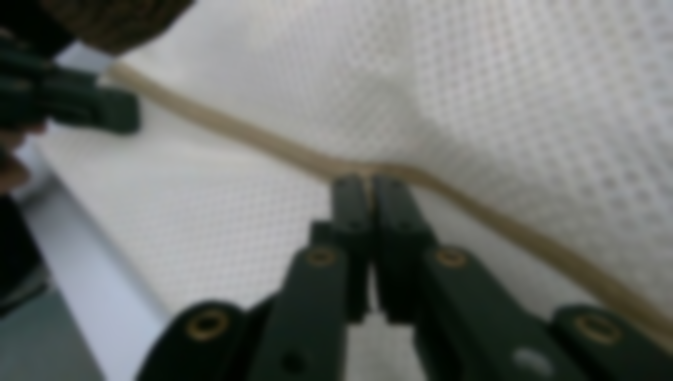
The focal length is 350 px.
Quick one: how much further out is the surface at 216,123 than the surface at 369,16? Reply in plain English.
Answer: The additional distance from the camera to the surface at 216,123, beyond the surface at 369,16, is 44 mm.
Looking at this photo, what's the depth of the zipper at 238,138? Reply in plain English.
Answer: From the viewpoint of this photo, the zipper at 238,138 is 170 mm away.
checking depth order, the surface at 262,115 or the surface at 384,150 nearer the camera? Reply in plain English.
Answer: Of the surface at 262,115 and the surface at 384,150, the lower depth value goes to the surface at 384,150.
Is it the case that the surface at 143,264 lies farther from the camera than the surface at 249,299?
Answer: Yes.
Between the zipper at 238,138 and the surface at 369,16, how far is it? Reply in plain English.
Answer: distance from the surface at 369,16 to the zipper at 238,138 is roughly 83 mm
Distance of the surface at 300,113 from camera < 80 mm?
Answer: No.
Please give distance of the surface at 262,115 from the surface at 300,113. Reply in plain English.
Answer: The surface at 300,113 lies at a distance from the surface at 262,115 of about 26 mm.
